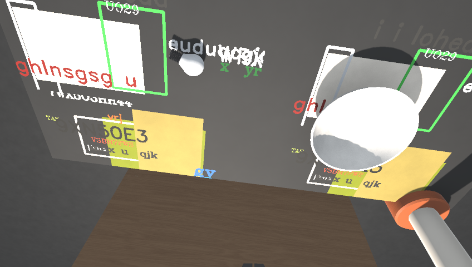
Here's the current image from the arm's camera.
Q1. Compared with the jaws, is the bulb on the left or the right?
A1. left

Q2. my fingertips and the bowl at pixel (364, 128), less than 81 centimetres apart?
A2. yes

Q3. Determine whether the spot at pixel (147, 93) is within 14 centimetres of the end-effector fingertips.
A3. no

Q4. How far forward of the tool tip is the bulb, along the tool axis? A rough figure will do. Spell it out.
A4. twenty-four centimetres

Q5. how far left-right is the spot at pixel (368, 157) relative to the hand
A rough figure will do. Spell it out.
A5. right eighteen centimetres

